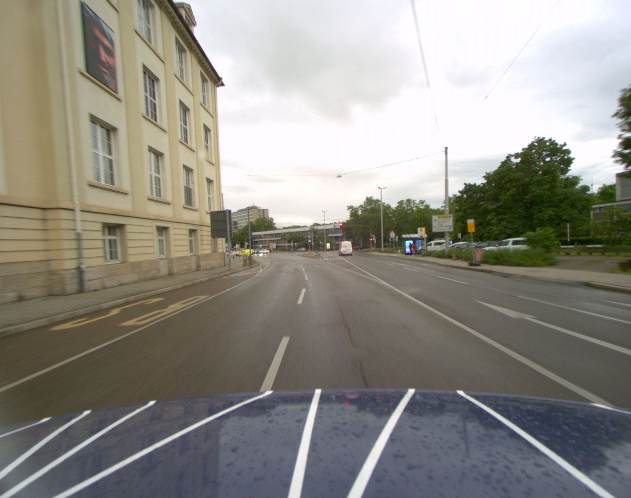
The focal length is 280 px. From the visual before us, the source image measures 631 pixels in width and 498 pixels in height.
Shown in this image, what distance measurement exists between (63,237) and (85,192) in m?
2.31

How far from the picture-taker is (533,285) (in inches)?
417

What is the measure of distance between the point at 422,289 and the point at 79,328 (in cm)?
1050

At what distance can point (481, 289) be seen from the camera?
10.2 metres

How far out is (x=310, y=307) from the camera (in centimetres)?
796

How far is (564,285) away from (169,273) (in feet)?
66.6

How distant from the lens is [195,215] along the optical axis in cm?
2194

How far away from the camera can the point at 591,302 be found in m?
7.41

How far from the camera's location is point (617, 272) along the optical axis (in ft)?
36.9

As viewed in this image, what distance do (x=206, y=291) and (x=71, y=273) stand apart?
16.4 feet

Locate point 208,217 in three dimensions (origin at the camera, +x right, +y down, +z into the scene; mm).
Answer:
(-9373, -2718, 24411)

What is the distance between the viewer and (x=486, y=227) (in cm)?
5308

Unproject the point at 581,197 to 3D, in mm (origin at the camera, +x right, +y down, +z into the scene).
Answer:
(40021, -7690, 41186)

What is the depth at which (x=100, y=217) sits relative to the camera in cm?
1249

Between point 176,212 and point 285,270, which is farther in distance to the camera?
point 285,270

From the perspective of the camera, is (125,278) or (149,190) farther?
(149,190)

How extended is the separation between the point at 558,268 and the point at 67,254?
22.3 meters

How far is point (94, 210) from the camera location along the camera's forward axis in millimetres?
12108

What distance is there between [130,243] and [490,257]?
21831 millimetres

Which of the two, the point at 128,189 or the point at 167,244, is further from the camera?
the point at 167,244

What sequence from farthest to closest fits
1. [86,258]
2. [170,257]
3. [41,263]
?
[170,257]
[86,258]
[41,263]

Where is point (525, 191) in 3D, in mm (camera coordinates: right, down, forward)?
(38278, -10446, 49970)

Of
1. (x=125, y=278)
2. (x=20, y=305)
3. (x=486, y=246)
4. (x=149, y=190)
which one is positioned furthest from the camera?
(x=486, y=246)
